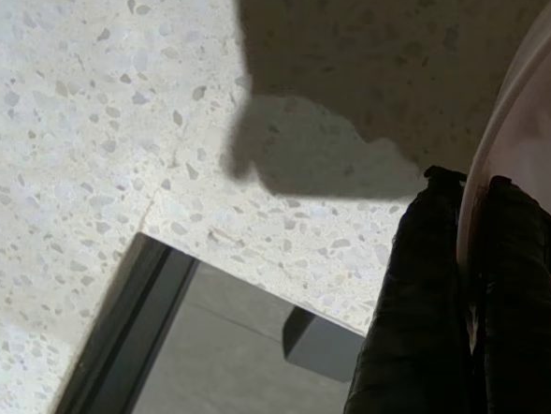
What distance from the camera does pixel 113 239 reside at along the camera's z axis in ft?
0.578

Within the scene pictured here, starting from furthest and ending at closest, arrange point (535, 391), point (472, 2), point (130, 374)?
point (130, 374), point (472, 2), point (535, 391)

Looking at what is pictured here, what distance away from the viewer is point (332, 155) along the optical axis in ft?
0.482

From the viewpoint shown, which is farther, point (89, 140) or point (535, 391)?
point (89, 140)

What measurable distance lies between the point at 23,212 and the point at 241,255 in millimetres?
57

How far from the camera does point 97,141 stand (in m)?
0.158

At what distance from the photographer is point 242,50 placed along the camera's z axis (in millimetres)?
137

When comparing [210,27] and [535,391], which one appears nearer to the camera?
[535,391]

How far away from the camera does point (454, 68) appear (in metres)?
0.129

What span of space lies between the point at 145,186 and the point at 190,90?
1.23 inches

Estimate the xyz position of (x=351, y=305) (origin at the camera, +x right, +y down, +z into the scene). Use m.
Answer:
(0.022, 0.028, 0.174)

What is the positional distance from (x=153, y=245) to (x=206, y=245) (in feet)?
0.049

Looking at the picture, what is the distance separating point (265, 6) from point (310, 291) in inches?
3.10

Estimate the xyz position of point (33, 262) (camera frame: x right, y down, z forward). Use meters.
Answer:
(-0.066, 0.016, 0.187)

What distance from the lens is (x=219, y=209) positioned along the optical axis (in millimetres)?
163

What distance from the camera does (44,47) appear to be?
14.6 cm

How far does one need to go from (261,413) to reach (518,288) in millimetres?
1642

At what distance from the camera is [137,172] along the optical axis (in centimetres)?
16.1

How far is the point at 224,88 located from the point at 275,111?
0.040 feet

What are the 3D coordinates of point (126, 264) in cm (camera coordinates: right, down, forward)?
(-4.0, 1.6, 18.1)

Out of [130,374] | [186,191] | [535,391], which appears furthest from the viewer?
[130,374]

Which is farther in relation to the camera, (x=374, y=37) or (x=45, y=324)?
(x=45, y=324)

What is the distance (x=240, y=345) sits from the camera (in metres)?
1.489
